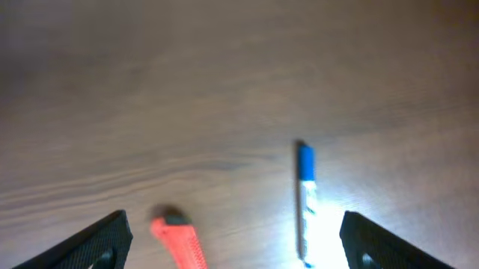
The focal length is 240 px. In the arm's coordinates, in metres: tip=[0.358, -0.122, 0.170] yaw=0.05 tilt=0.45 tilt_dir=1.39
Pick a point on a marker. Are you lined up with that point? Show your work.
Marker: pixel (308, 200)
Spot straight below the gripper: (220, 166)
Gap right in the picture ≈ 0.097 m
Gap up in the picture ≈ -0.038 m
Picture right, in the arm's axes = (cos(yaw), sin(yaw)) = (cos(0.05), sin(0.05)) = (0.999, 0.050)
Picture up, in the arm's axes = (-sin(yaw), cos(yaw)) = (-0.050, 0.999)
Move = gap right × picture right + gap up × picture up = 0.097 × (0.999, 0.050) + (-0.038) × (-0.050, 0.999) = (0.099, -0.033) m
Goal = tip + move = (0.358, -0.122) + (0.099, -0.033) = (0.457, -0.155) m
Length of the move = √(0.099² + (-0.033)²) = 0.104 m
Lined up (within 0.02 m)? 0.104 ≥ 0.02, so no
